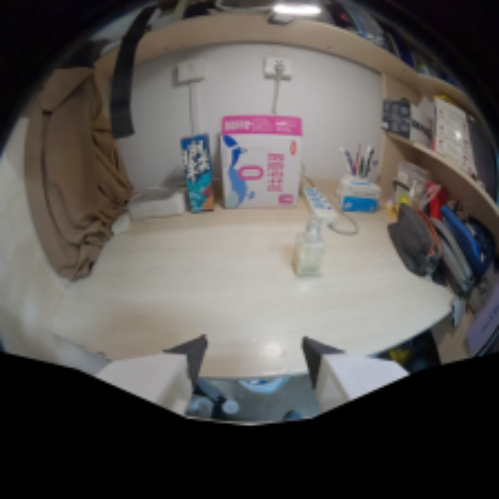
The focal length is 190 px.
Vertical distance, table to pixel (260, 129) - 24 cm
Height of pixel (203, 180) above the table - 10 cm
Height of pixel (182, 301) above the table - 0 cm
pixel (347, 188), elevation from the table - 8 cm
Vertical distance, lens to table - 28 cm
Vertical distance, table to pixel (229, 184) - 8 cm
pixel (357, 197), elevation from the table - 5 cm
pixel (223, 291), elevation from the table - 0 cm
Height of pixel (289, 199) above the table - 3 cm
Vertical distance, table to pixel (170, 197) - 6 cm
